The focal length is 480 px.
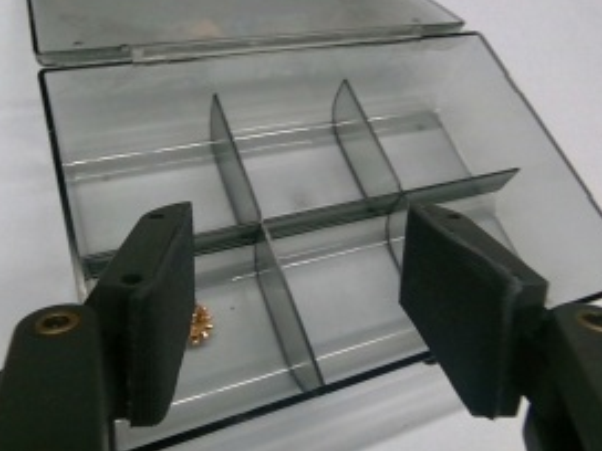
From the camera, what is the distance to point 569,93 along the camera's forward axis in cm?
28.6

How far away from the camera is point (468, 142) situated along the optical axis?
0.23 meters

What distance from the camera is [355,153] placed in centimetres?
21.2

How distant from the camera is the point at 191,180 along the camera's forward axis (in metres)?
0.20

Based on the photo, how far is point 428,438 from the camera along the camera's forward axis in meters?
0.17

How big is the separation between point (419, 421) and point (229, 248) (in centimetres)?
9.3

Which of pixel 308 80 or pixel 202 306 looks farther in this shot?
pixel 308 80

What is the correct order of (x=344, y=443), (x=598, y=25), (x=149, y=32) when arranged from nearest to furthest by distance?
(x=344, y=443) → (x=149, y=32) → (x=598, y=25)

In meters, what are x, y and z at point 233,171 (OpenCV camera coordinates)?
(-0.026, -0.021, 0.183)

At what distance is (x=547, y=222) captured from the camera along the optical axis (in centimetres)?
20.2

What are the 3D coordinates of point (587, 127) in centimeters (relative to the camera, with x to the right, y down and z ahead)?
(15.7, -5.4, 27.6)

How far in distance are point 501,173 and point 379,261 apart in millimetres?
63

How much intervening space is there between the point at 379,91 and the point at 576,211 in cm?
10.0

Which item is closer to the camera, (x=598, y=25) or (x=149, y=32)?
(x=149, y=32)

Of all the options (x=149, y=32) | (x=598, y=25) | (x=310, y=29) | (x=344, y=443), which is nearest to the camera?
(x=344, y=443)

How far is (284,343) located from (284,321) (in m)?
0.01

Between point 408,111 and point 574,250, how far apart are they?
97 millimetres

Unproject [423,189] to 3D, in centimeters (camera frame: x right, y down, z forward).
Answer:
(4.7, -1.4, 19.1)

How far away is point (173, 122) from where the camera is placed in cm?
20.6

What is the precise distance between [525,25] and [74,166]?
0.28 metres

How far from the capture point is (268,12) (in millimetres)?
243

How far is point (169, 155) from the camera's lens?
19.8cm

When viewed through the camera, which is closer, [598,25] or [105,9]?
[105,9]
